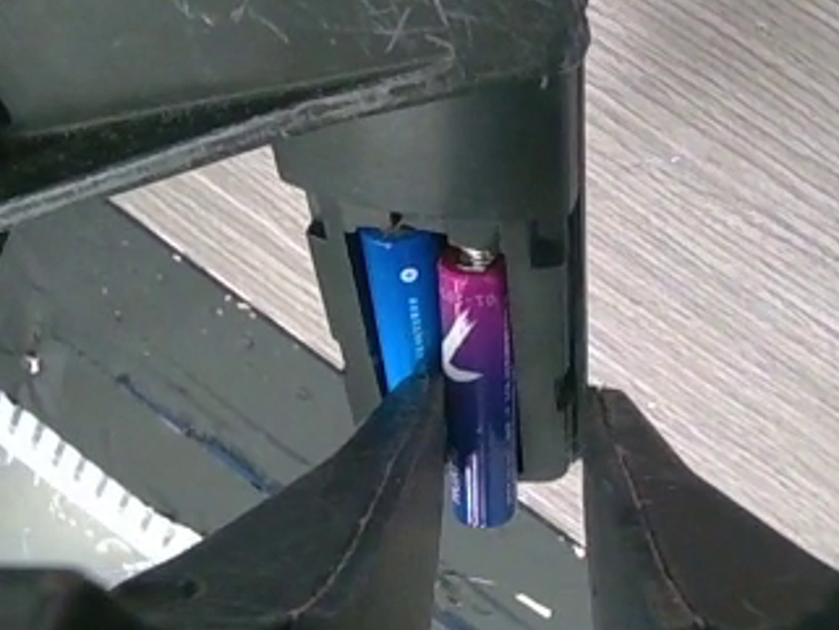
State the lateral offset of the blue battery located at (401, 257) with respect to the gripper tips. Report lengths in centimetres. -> 1.4 centimetres left
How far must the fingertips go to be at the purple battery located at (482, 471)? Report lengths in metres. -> 0.011 metres
